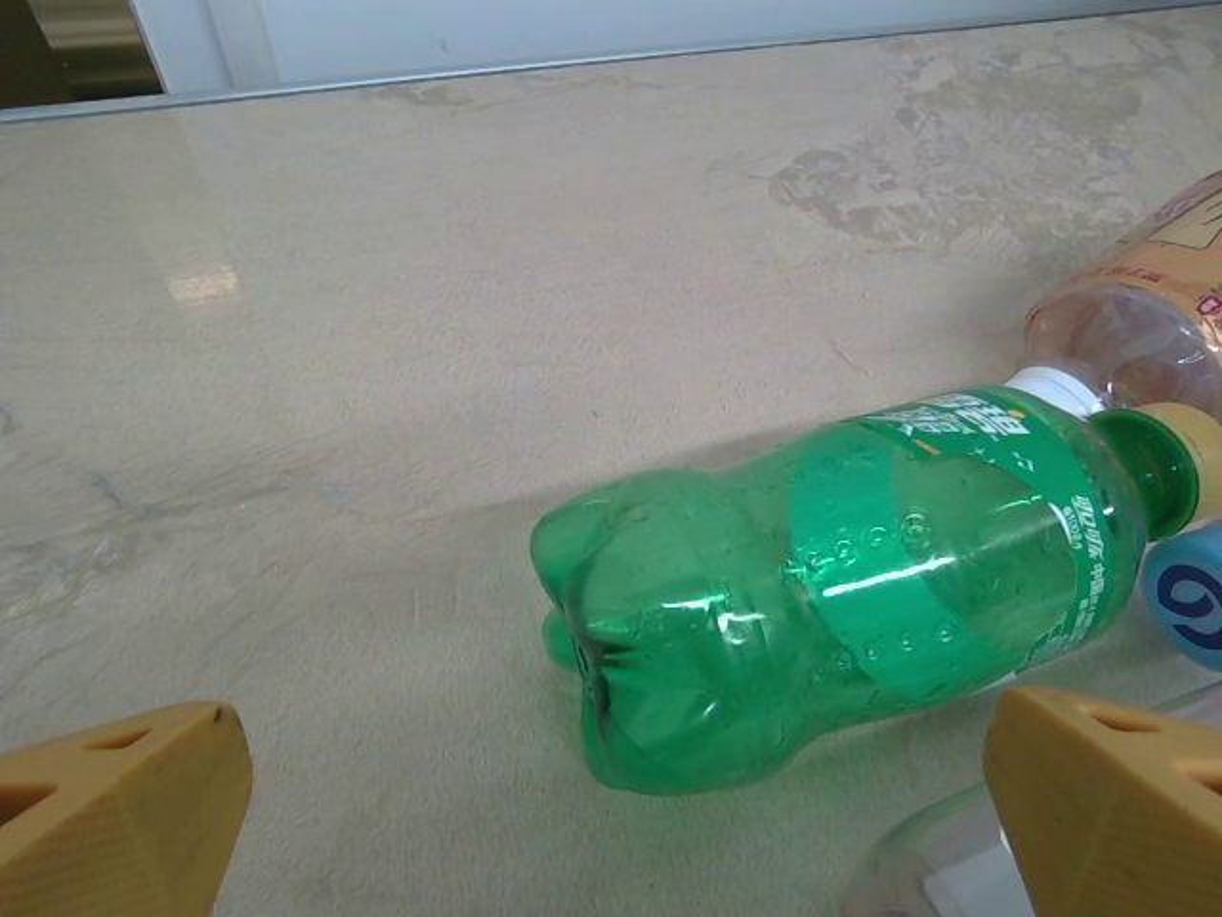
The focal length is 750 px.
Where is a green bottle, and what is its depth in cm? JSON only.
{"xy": [860, 575], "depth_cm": 13.0}
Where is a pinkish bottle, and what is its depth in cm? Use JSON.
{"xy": [1146, 325], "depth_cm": 19.4}
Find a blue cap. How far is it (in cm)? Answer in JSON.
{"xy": [1188, 595], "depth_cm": 16.7}
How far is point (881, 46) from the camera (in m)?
0.43
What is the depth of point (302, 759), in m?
0.16
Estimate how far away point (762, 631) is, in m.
0.13
